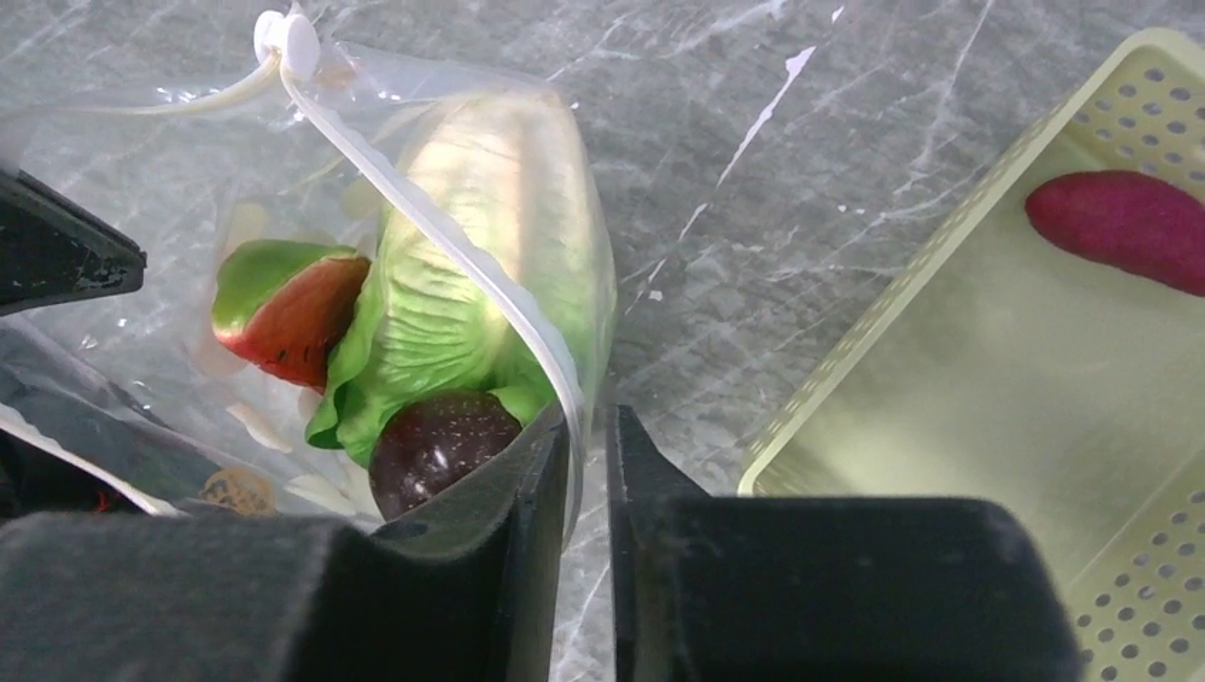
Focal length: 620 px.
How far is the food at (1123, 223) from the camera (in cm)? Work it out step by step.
True span ≈ 4.7 cm
Edge pixels: (1109, 265), (1140, 173)
Span in the image = √((1140 - 1109)² + (265 - 173)²) = 97 px
Distance from the camera = focal length × true span / span in the image = 620 × 4.7 / 97 = 30.0 cm
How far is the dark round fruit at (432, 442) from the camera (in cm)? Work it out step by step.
True span ≈ 5.5 cm
Edge pixels: (372, 483), (498, 399)
Span in the image = √((498 - 372)² + (483 - 399)²) = 151 px
Distance from the camera = focal length × true span / span in the image = 620 × 5.5 / 151 = 22.6 cm
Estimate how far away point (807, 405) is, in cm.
28.6
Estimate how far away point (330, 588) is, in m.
0.03
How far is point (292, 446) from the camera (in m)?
0.39
